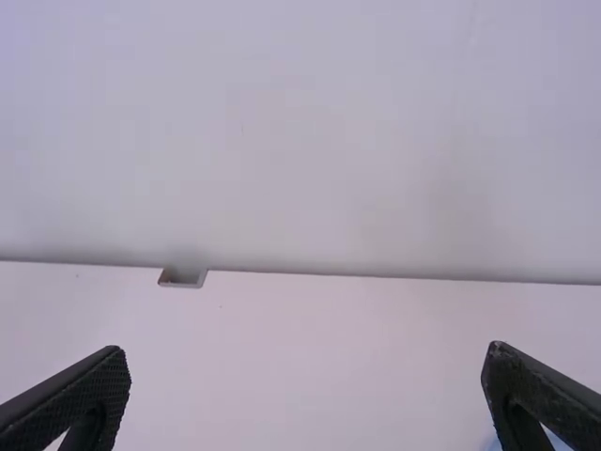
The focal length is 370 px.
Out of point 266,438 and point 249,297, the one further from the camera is point 249,297.
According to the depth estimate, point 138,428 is 36 cm from the camera.
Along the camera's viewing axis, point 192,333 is 44 cm out.
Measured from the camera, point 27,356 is 43 cm away.
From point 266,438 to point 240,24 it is 38 cm.
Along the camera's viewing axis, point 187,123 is 38 cm out.
